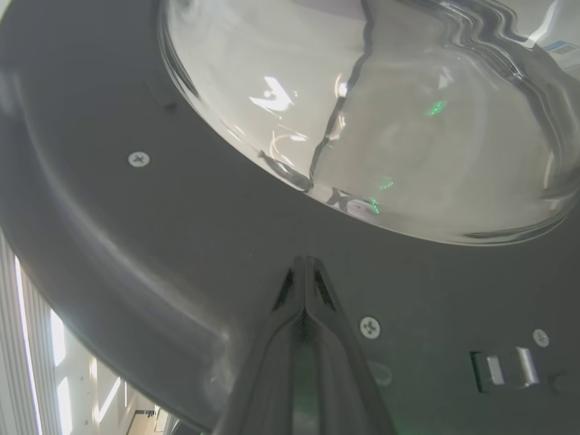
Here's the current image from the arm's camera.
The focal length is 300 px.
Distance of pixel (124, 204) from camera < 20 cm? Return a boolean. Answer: true
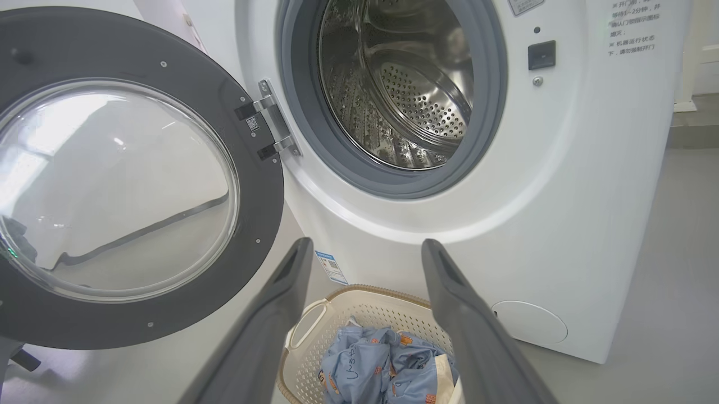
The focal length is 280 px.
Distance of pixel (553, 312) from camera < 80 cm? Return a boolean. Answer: true
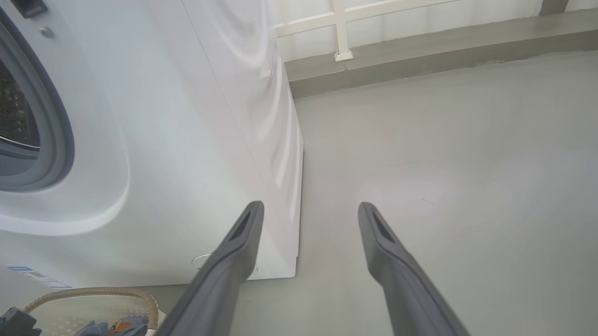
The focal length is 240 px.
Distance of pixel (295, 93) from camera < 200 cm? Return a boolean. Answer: true
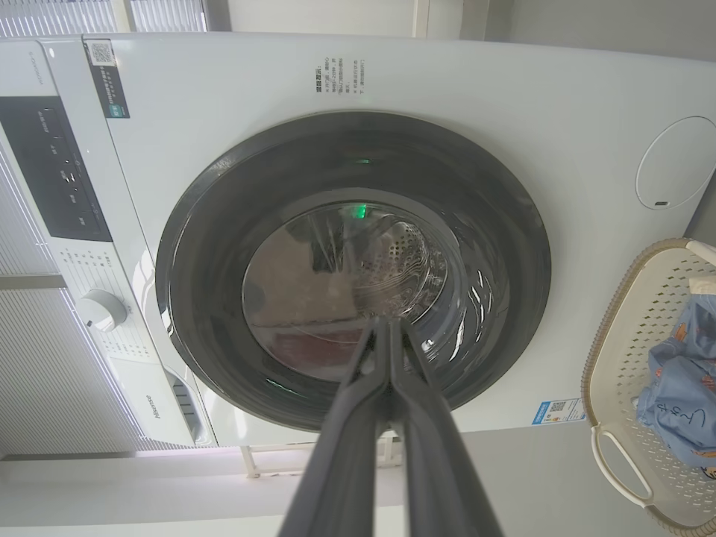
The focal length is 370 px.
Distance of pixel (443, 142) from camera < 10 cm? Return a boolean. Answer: false
